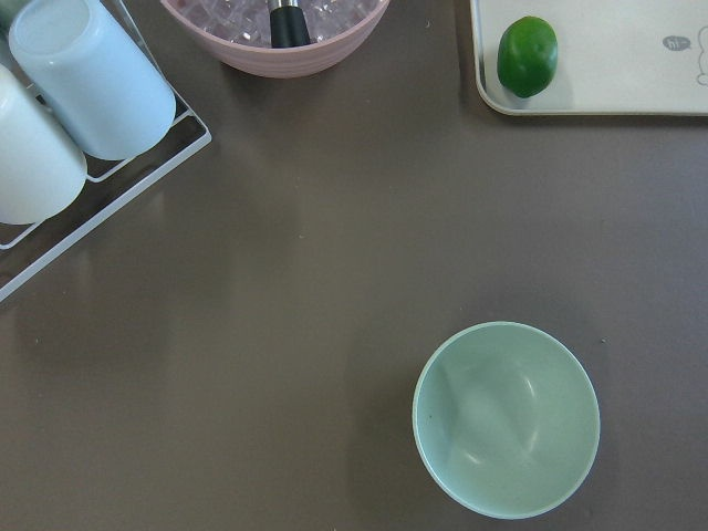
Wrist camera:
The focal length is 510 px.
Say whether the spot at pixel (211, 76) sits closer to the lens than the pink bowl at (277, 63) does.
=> Nope.
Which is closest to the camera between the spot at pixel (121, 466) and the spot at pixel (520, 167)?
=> spot at pixel (121, 466)
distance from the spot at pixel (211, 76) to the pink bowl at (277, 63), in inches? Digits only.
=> 4.3
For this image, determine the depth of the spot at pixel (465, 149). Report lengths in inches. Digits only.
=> 17.9
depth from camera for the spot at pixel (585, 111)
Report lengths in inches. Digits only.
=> 18.3
